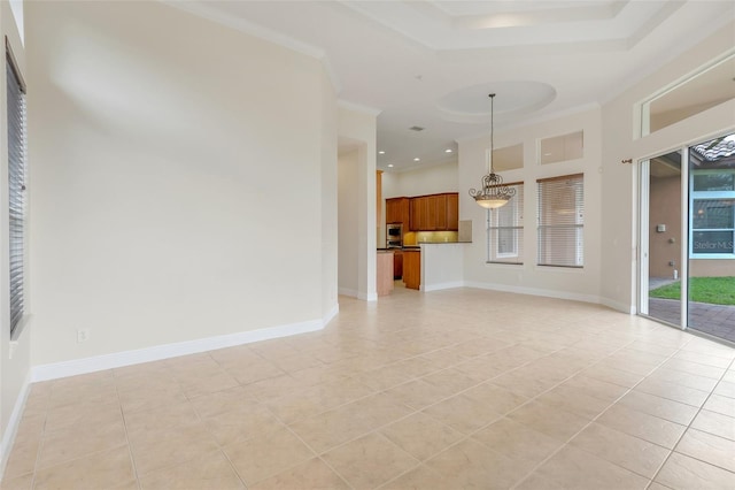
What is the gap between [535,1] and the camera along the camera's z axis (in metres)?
3.96

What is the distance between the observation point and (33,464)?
183cm

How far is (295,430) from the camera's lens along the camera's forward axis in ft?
6.99

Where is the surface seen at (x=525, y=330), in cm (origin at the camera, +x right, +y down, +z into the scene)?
(205, 111, 446)

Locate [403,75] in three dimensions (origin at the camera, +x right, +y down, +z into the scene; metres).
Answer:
(0.52, -2.46, 4.98)

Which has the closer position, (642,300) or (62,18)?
(62,18)

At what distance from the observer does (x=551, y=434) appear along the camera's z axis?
6.87ft

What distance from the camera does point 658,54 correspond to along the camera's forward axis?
14.7 feet

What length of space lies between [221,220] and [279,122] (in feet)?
4.47

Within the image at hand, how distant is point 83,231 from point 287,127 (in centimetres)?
231

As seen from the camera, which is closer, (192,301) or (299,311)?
(192,301)

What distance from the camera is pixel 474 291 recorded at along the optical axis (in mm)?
7770

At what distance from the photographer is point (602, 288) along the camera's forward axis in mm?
6184

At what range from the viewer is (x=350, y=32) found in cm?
394

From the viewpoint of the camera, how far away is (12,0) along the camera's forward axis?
8.93 feet

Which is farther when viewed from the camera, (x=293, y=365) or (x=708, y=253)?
(x=708, y=253)

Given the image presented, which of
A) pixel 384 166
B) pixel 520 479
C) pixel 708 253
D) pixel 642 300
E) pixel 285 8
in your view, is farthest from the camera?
pixel 384 166

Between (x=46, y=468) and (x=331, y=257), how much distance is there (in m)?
3.68

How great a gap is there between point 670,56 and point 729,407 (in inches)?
170

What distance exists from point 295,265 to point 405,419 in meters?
2.47

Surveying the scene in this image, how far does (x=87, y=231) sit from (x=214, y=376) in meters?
1.69

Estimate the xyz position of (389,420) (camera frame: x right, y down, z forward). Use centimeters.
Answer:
(15, 115, 225)

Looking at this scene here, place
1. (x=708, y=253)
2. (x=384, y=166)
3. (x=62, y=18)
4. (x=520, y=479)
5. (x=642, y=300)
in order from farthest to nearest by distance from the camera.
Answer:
1. (x=384, y=166)
2. (x=642, y=300)
3. (x=708, y=253)
4. (x=62, y=18)
5. (x=520, y=479)
